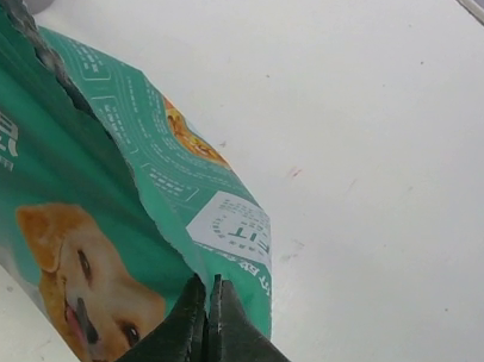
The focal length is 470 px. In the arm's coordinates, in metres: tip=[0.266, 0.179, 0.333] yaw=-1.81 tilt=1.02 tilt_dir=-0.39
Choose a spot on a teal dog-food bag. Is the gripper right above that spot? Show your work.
Teal dog-food bag: pixel (48, 147)
Where the gripper would land: (148, 291)
Error right in the picture ≈ -0.053 m
Error up in the picture ≈ 0.047 m
Picture right, in the arm's axes = (cos(yaw), sin(yaw)) = (cos(-1.81), sin(-1.81)) = (-0.237, -0.972)
Picture up, in the arm's axes = (-sin(yaw), cos(yaw)) = (0.972, -0.237)
Move = error right × picture right + error up × picture up = -0.053 × (-0.237, -0.972) + 0.047 × (0.972, -0.237) = (0.058, 0.040) m
Target = tip + move = (0.266, 0.179) + (0.058, 0.040) = (0.324, 0.219) m
Distance to move = √(0.058² + 0.040²) = 0.070 m
Lined up (within 0.02 m)? 0.070 ≥ 0.02, so no
